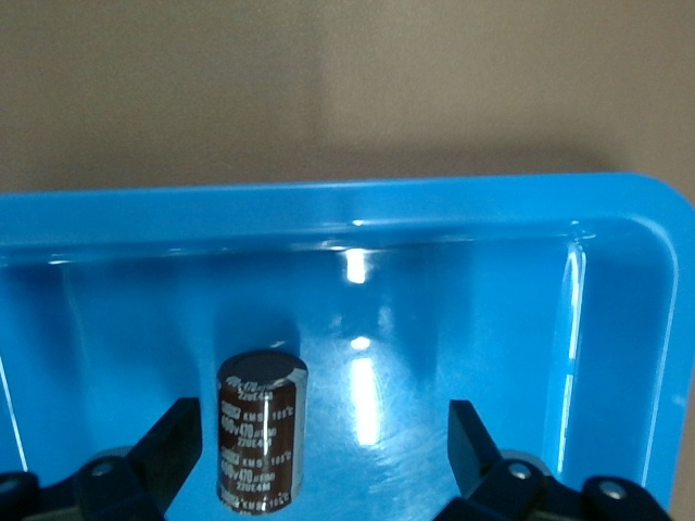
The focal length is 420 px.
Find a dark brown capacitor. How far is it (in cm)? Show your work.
Position in the image: (261, 429)
Opposite edges: (219, 432), (303, 432)
Apparent size = 303 - 219 = 84 px
Real size: about 2.7 cm
Distance from the camera = focal length * real size / apparent size = 420 * 2.7 / 84 = 13.5 cm
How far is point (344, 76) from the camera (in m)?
0.139
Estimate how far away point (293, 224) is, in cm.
11.7
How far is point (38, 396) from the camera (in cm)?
14.7
